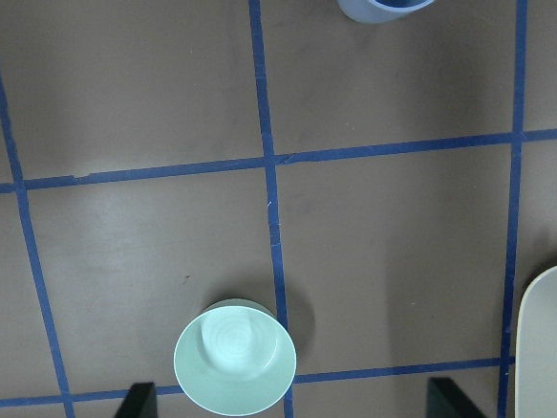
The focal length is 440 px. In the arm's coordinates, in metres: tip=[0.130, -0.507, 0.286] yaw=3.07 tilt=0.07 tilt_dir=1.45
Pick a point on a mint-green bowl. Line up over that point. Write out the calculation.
Mint-green bowl: pixel (235, 357)
Spot straight below the gripper: (269, 235)
Error right in the image ≈ -0.038 m
Error up in the image ≈ -0.135 m
Image right, in the arm's axes = (cos(yaw), sin(yaw)) = (cos(3.07), sin(3.07)) = (-0.997, 0.072)
Image up, in the arm's axes = (-sin(yaw), cos(yaw)) = (-0.072, -0.997)
Move = error right × image right + error up × image up = -0.038 × (-0.997, 0.072) + (-0.135) × (-0.072, -0.997) = (0.048, 0.132) m
Target = tip + move = (0.130, -0.507) + (0.048, 0.132) = (0.178, -0.375) m
Length of the move = √(0.048² + 0.132²) = 0.140 m
Already lined up (within 0.02 m)? 0.140 ≥ 0.02, so no
